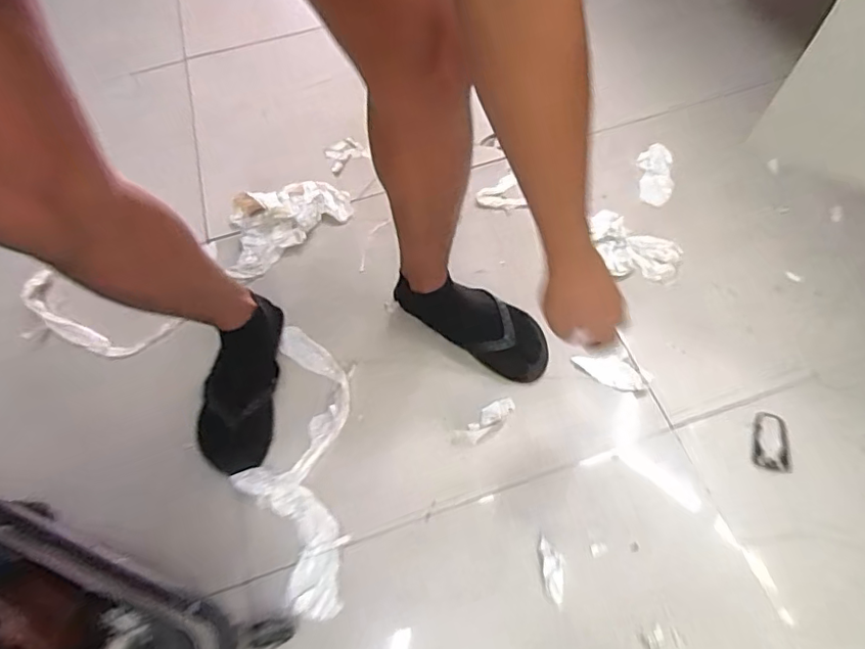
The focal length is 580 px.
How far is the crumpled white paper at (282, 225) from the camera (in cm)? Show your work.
Endpoints: (226, 269), (346, 192)
Real span: about 26.1 cm
Apparent span = sqrt((346 - 226)^2 + (269 - 192)^2) = 143 px
Depth = focal length * real span / apparent span = 580 * 26.1 / 143 = 105.9 cm
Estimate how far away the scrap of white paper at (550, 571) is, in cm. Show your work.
Endpoints: (545, 536), (555, 605)
Real span: about 8.7 cm
Apparent span = sqrt((555 - 545)^2 + (605 - 536)^2) = 70 px
Depth = focal length * real span / apparent span = 580 * 8.7 / 70 = 72.1 cm
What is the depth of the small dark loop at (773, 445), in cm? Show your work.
Endpoints: (770, 412), (770, 471)
Real span: about 8.1 cm
Apparent span = 471 - 412 = 59 px
Depth = focal length * real span / apparent span = 580 * 8.1 / 59 = 79.6 cm
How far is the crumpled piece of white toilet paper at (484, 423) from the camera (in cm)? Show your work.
Endpoints: (456, 443), (511, 399)
Real span: about 10.2 cm
Apparent span = sqrt((511 - 456)^2 + (443 - 399)^2) = 70 px
Depth = focal length * real span / apparent span = 580 * 10.2 / 70 = 84.5 cm
